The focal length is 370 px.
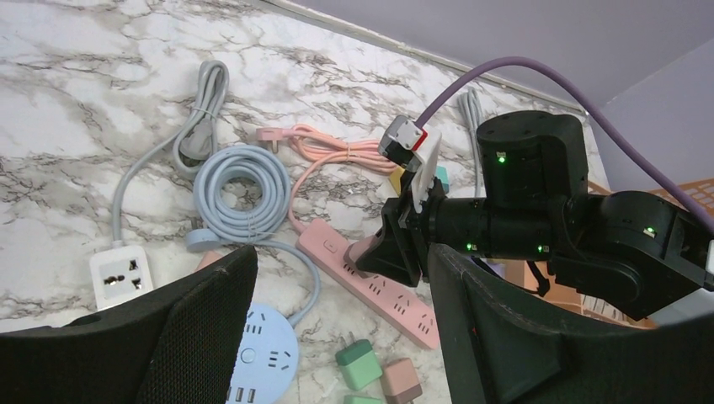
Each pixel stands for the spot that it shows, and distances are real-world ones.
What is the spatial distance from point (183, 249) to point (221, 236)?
0.051m

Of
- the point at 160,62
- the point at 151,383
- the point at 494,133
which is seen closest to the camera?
the point at 151,383

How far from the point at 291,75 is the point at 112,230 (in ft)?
1.089

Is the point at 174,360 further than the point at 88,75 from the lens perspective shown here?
No

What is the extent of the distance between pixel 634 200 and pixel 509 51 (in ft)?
1.911

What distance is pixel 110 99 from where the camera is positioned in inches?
17.36

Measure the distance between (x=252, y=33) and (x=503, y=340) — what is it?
60.6 cm

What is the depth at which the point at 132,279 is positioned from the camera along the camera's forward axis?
35.8 cm

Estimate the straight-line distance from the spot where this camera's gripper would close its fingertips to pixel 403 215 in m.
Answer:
0.185

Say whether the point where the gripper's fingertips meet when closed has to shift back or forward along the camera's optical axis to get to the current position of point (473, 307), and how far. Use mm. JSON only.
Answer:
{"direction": "back", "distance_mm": 55}

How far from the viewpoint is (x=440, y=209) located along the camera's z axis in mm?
342

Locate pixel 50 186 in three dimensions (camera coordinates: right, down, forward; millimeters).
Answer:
(-329, -22, 383)

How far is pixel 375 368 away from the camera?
16.97 inches

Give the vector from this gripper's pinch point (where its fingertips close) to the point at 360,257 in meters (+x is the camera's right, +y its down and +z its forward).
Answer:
(0.008, 0.039, 0.268)

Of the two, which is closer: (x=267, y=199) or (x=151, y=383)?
(x=151, y=383)

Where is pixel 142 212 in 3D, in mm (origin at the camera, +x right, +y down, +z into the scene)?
(-247, 7, 411)

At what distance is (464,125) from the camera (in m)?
0.691

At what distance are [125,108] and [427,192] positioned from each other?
1.251ft

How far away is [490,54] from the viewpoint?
0.750 m

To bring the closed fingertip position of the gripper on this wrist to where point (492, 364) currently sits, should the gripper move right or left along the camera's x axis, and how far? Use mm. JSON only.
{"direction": "right", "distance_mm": 37}

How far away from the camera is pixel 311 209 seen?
499 mm

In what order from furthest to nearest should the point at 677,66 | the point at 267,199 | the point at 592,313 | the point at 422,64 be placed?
the point at 677,66
the point at 422,64
the point at 592,313
the point at 267,199

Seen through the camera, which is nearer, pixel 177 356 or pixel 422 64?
pixel 177 356

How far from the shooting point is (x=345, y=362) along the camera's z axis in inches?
16.56

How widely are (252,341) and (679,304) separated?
0.364 meters

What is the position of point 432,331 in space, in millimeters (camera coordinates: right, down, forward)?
(95, 163, 478)

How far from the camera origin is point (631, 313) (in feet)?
0.859
